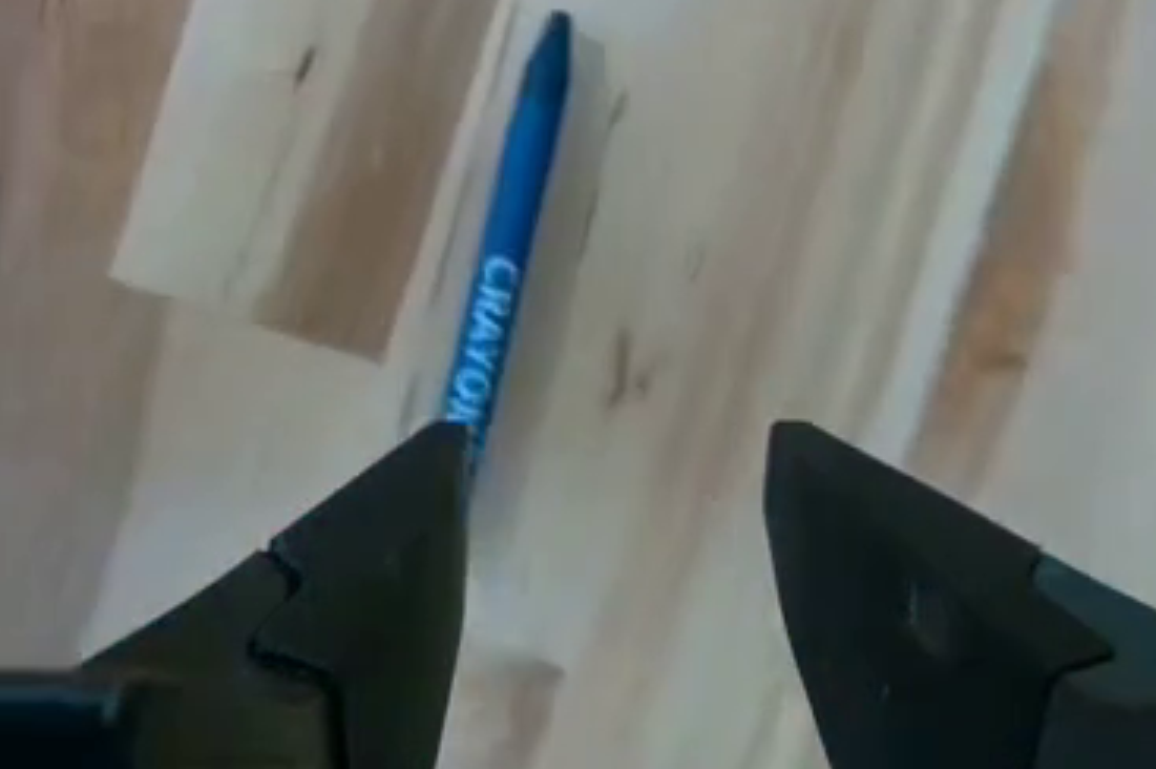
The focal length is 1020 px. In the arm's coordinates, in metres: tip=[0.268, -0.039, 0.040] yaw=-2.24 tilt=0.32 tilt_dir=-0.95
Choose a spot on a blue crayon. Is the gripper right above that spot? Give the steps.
Blue crayon: pixel (496, 272)
Spot straight below the gripper: (576, 399)
Error right in the picture ≈ -0.013 m
Error up in the picture ≈ 0.021 m
Picture right, in the arm's axes = (cos(yaw), sin(yaw)) = (cos(-2.24), sin(-2.24)) = (-0.620, -0.784)
Picture up, in the arm's axes = (-sin(yaw), cos(yaw)) = (0.784, -0.620)
Move = error right * picture right + error up * picture up = -0.013 * (-0.620, -0.784) + 0.021 * (0.784, -0.620) = (0.025, -0.003) m
Target = tip + move = (0.268, -0.039) + (0.025, -0.003) = (0.293, -0.042) m
Length of the move = sqrt(0.025^2 + (-0.003)^2) = 0.025 m
Lined up (within 0.02 m)? 0.025 >= 0.02, so no
